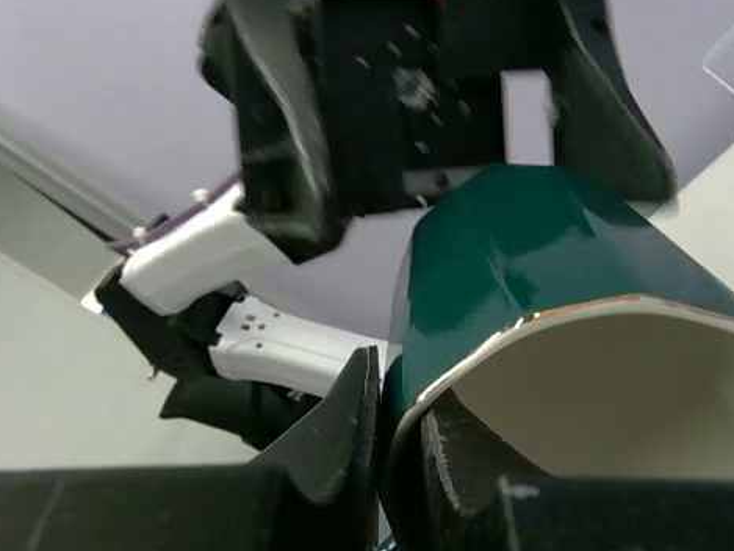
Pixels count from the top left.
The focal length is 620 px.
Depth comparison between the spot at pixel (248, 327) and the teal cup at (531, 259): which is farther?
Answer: the spot at pixel (248, 327)
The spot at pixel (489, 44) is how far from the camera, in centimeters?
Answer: 22.4 centimeters
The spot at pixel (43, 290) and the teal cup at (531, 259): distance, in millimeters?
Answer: 2916 millimeters
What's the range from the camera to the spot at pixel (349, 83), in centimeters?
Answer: 22.4 centimeters
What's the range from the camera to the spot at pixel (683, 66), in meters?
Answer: 0.616 meters
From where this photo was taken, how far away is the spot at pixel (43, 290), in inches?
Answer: 105.3 inches
